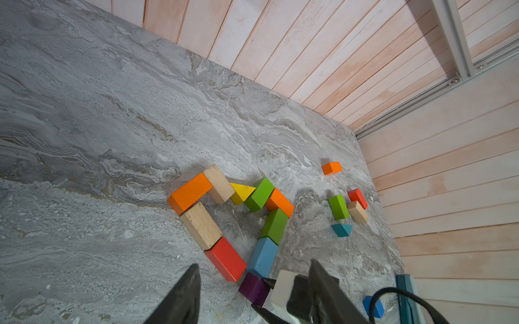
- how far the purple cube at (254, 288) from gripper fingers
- 21.3 centimetres
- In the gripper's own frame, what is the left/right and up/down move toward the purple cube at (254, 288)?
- 0.1 centimetres left, 18.7 centimetres down
